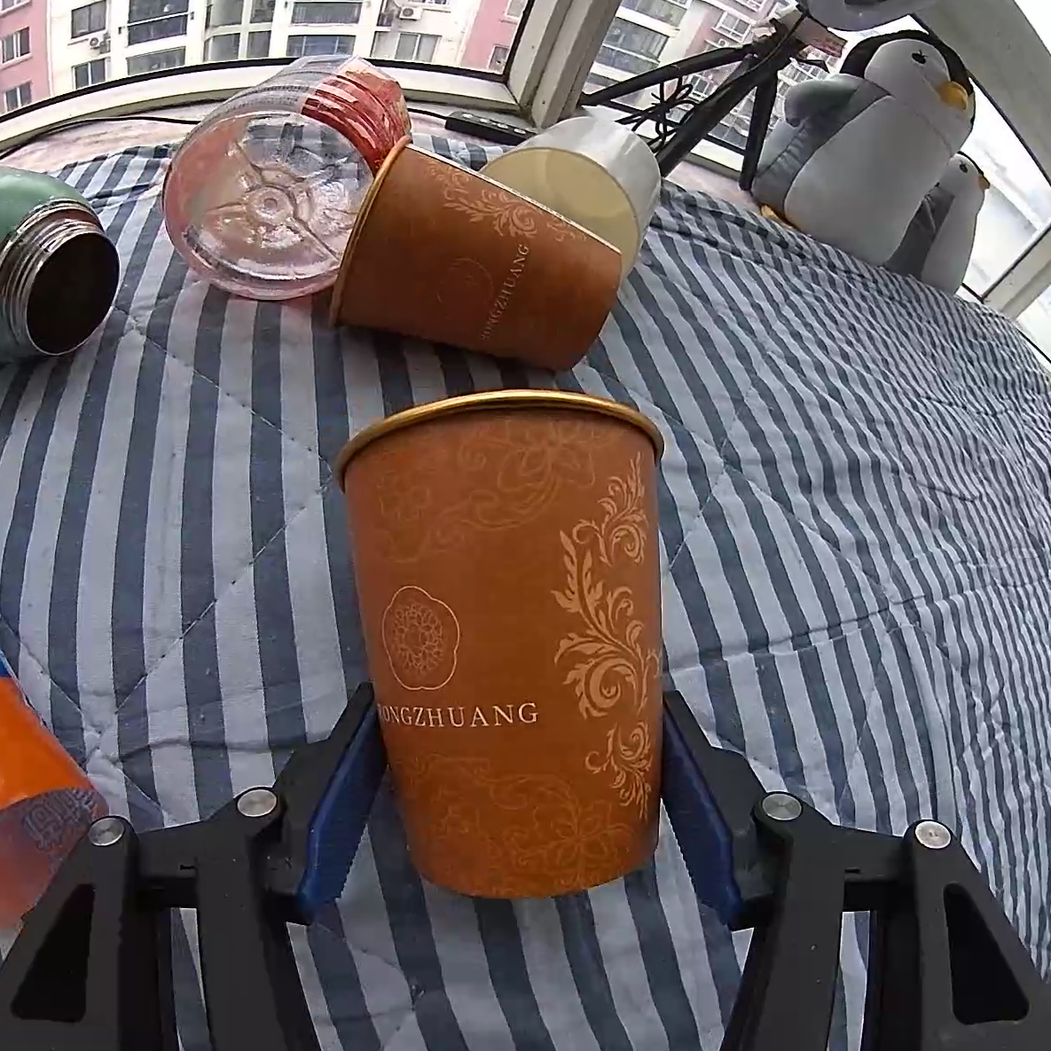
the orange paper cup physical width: 55 mm
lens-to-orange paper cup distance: 84 mm
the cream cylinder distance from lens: 164 mm
